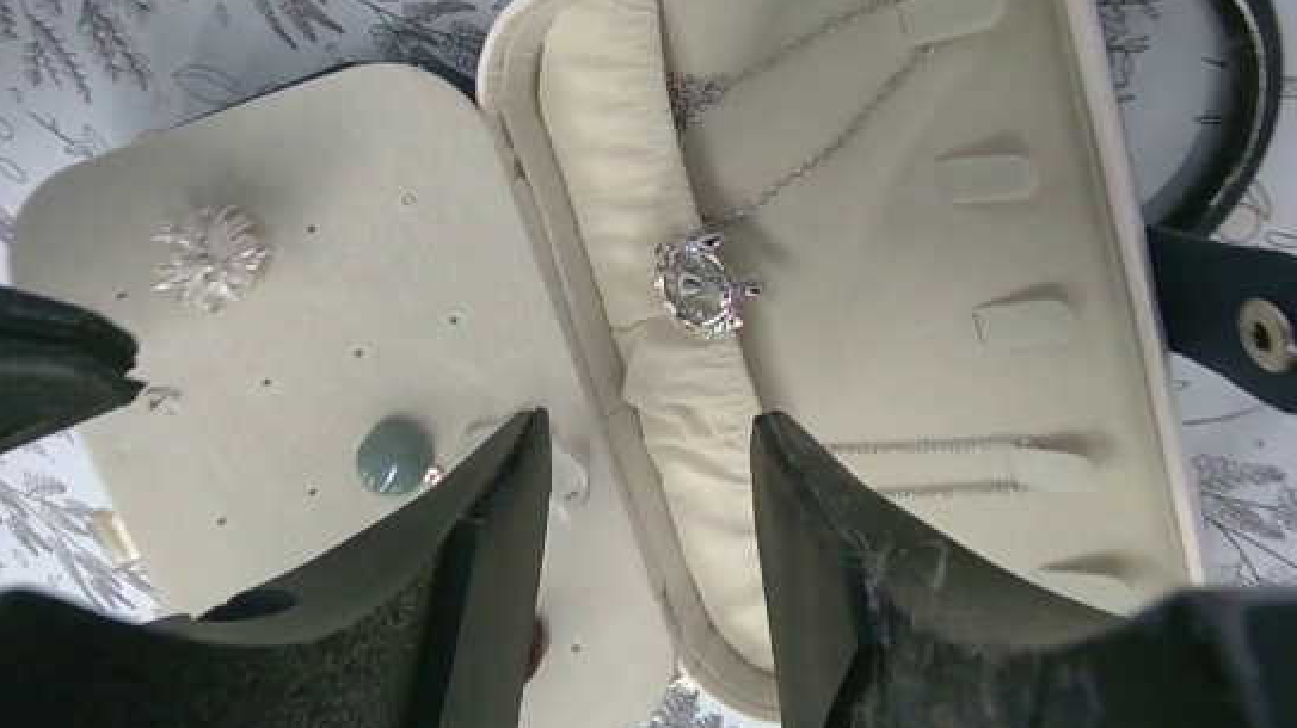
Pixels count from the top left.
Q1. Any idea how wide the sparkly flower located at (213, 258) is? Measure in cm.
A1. 2.3 centimetres

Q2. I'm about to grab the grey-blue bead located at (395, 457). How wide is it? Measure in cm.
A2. 1.6 centimetres

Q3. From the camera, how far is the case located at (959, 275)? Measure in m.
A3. 0.158 metres

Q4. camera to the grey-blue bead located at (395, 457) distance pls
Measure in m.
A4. 0.188 metres

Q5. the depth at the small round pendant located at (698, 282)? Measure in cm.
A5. 17.9 centimetres

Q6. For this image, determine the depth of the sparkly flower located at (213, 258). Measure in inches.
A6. 7.1 inches

